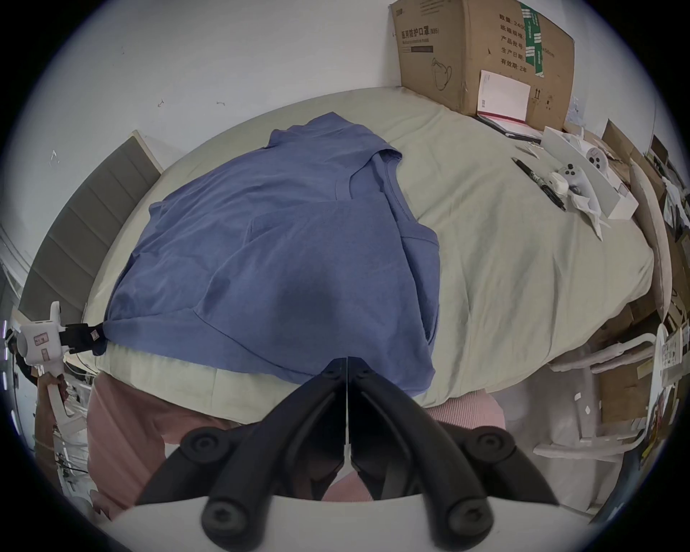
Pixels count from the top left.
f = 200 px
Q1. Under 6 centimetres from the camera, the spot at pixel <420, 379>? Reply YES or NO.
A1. NO

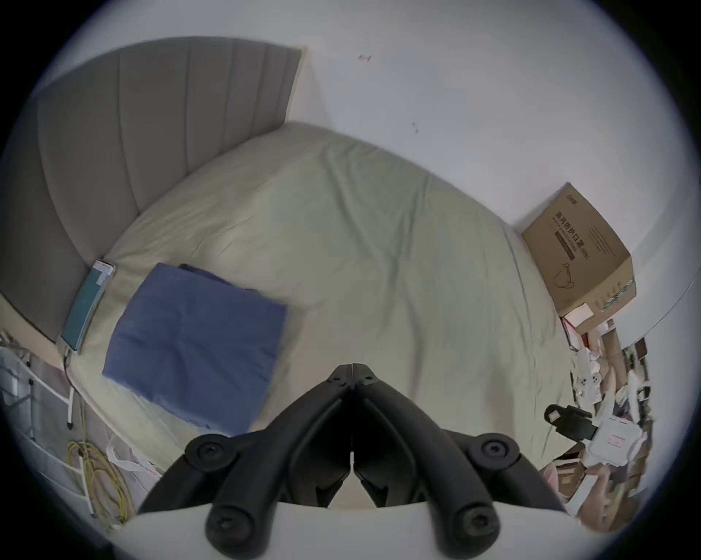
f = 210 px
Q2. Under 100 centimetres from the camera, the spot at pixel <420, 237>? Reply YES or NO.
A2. YES

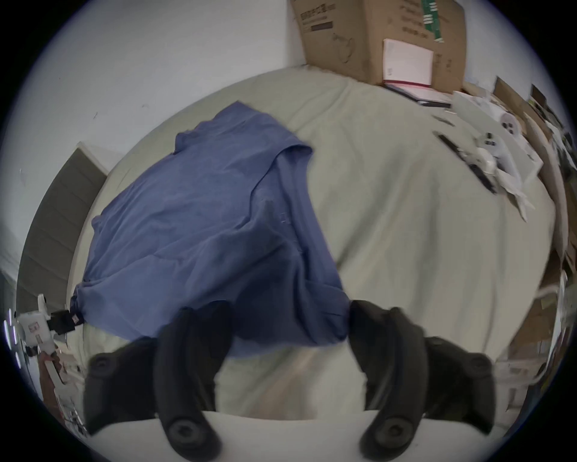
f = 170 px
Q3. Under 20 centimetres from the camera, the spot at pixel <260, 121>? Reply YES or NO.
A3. NO

